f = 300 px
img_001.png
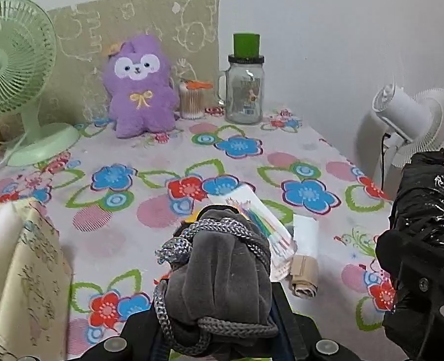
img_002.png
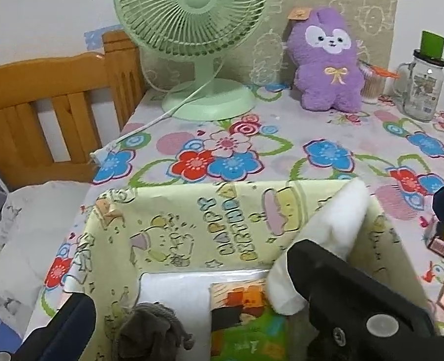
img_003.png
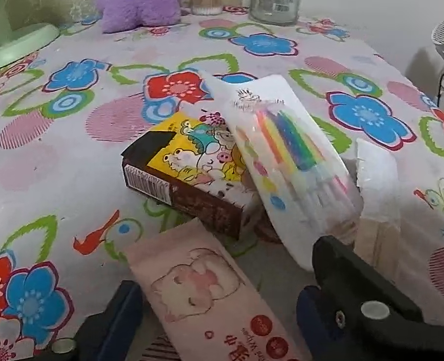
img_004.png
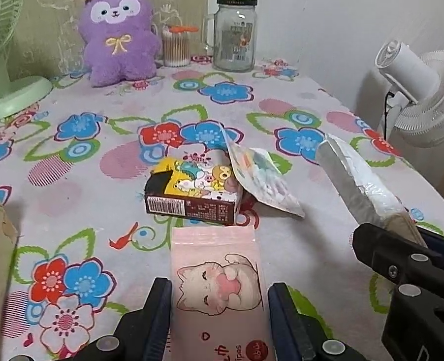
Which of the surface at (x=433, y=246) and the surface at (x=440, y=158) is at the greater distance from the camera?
surface at (x=440, y=158)

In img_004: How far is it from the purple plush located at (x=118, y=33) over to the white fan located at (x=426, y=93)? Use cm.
68.9

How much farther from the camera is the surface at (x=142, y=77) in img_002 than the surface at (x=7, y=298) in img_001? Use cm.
48.7

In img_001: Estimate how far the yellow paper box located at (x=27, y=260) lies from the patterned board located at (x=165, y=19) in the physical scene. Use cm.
59.3

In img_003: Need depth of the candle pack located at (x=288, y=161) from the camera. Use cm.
13.9

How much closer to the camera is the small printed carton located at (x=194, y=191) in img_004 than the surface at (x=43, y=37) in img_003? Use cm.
15.3

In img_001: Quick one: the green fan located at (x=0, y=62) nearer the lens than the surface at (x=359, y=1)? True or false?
True.

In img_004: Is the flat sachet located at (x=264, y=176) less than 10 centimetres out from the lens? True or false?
False.

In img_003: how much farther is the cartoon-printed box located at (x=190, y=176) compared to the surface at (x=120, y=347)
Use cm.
5.8

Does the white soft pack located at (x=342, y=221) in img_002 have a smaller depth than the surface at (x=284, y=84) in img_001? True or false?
True.

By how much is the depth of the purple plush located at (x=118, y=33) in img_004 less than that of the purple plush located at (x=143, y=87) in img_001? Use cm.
9.5

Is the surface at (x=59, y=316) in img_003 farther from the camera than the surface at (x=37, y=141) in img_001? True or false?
False.

